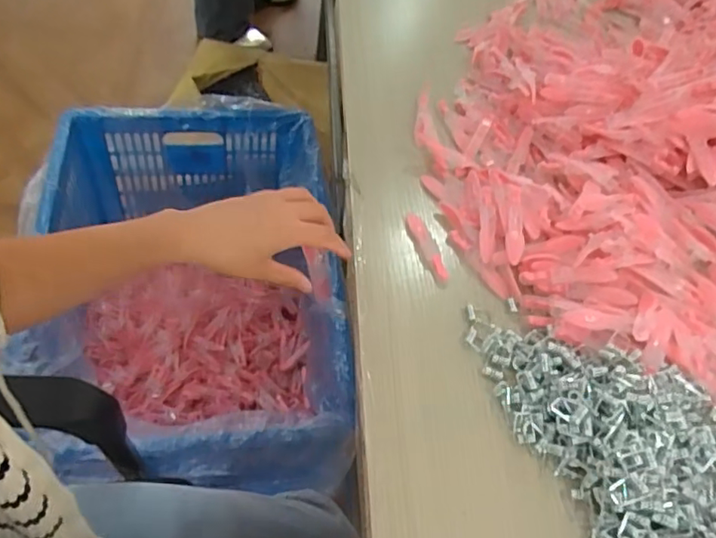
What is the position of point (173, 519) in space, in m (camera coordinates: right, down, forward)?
(-0.183, 0.248, 0.550)

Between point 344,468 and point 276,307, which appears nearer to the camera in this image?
point 344,468

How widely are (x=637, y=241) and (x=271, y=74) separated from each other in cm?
136.8

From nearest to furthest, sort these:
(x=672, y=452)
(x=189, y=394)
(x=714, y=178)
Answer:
1. (x=672, y=452)
2. (x=714, y=178)
3. (x=189, y=394)

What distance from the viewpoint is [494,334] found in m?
0.47

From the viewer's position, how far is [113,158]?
1135 mm

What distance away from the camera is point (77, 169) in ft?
3.68

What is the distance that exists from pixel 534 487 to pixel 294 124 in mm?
868

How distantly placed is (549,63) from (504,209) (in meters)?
0.23

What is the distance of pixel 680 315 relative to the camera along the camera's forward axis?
0.48 metres

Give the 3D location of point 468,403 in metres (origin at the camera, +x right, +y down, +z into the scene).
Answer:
(0.083, 0.101, 0.432)

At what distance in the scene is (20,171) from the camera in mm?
1565

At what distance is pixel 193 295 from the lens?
1.12 metres

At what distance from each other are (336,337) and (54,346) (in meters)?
0.43

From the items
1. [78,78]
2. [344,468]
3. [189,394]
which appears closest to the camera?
[344,468]

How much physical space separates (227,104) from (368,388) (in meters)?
0.83

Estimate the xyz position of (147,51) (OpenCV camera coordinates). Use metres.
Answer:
(-0.734, -0.759, 1.928)

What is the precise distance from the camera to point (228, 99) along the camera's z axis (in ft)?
3.62

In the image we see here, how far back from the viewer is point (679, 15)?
798mm

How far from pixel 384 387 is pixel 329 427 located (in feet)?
1.15

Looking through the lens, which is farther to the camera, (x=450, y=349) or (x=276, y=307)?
(x=276, y=307)

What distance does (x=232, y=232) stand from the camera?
1.432ft
